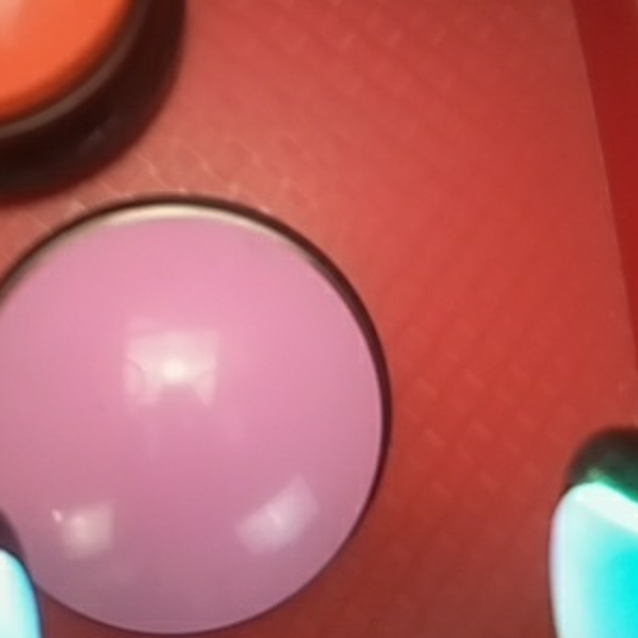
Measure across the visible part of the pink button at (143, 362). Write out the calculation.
Actual span ≈ 6.9 cm
Edge pixels: (56, 237), (299, 586)
Span in the image = √((299 − 56)² + (586 − 237)²) = 425 px
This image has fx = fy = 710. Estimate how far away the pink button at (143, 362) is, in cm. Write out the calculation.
Depth = focal length × actual span ÷ span in the image = 710 × 6.9 ÷ 425 = 11.5 cm
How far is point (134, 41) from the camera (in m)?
0.128
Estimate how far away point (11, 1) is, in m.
0.116
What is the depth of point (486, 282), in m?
0.156
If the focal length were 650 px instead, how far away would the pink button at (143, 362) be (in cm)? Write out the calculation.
Depth = focal length × actual span ÷ span in the image = 650 × 6.9 ÷ 425 = 10.6 cm
